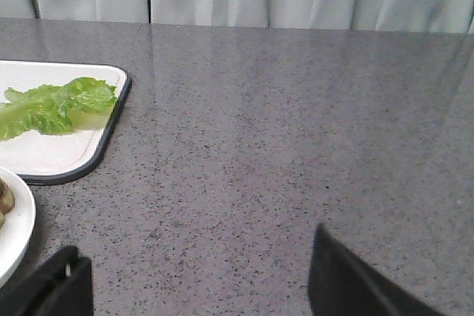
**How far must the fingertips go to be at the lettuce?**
400mm

